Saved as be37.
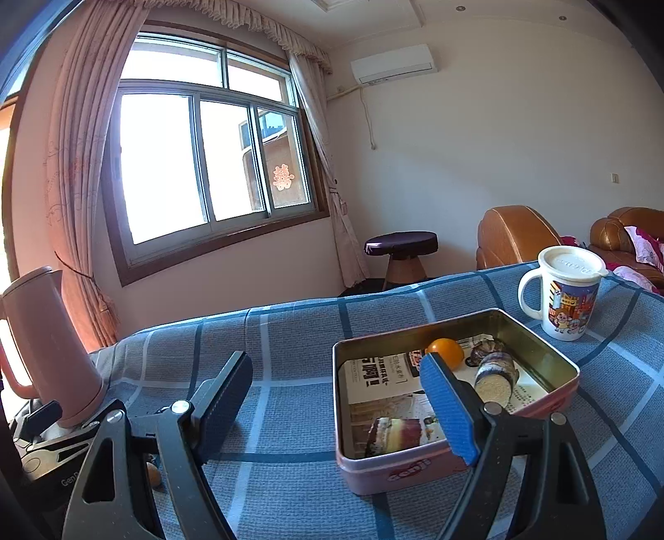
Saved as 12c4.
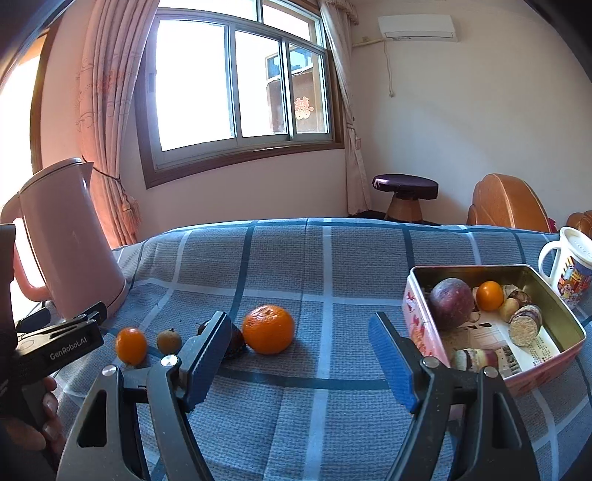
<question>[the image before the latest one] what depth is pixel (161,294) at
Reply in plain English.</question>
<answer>Measured from the camera, pixel (161,294) is 100 cm away.</answer>
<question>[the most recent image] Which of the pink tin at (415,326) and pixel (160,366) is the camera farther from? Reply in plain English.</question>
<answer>Measured from the camera, the farther of the pink tin at (415,326) and pixel (160,366) is the pink tin at (415,326).</answer>
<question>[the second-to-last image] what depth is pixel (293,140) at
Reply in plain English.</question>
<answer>The z-distance from the camera to pixel (293,140) is 201 cm.</answer>
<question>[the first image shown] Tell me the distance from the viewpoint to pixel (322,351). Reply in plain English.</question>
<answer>Measured from the camera, pixel (322,351) is 30 cm away.</answer>
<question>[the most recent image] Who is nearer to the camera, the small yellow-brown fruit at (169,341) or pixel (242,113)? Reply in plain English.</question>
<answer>Of the small yellow-brown fruit at (169,341) and pixel (242,113), the shallower in depth is the small yellow-brown fruit at (169,341).</answer>
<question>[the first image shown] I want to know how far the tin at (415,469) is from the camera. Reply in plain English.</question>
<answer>By my estimate, the tin at (415,469) is 13 cm from the camera.</answer>
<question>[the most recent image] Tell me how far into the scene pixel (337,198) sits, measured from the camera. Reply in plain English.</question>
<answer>From the lens, pixel (337,198) is about 218 cm away.</answer>
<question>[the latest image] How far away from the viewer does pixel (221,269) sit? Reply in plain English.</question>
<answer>The distance from the camera to pixel (221,269) is 28 cm.</answer>
